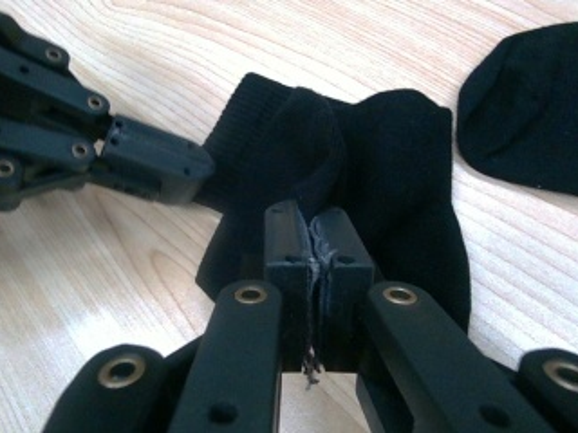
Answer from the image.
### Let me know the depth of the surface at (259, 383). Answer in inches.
Approx. 2.0 in

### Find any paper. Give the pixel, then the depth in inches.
Can't see any paper

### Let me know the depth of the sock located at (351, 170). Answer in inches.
Approx. 5.6 in

